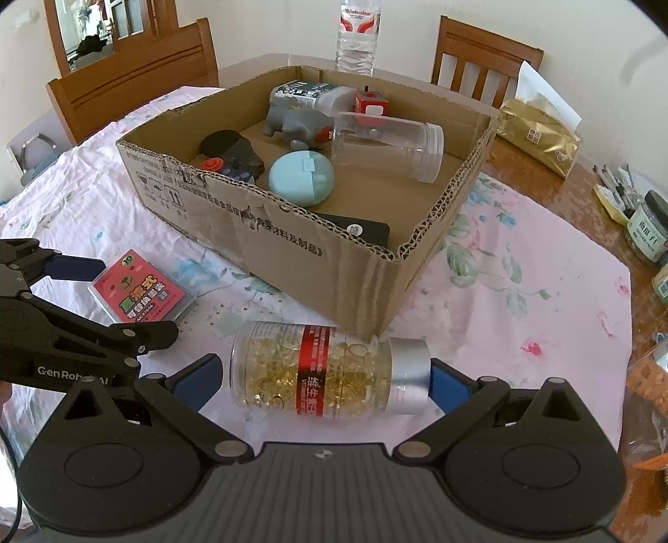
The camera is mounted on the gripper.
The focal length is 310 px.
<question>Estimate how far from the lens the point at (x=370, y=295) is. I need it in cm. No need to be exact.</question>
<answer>14</answer>
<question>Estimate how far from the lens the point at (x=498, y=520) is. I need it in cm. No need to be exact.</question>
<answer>3</answer>
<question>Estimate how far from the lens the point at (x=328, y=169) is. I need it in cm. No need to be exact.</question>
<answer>22</answer>
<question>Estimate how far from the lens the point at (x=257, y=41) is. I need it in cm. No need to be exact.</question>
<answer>122</answer>
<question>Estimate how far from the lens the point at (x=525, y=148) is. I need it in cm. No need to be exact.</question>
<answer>34</answer>
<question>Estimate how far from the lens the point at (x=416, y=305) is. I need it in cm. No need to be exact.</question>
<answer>20</answer>
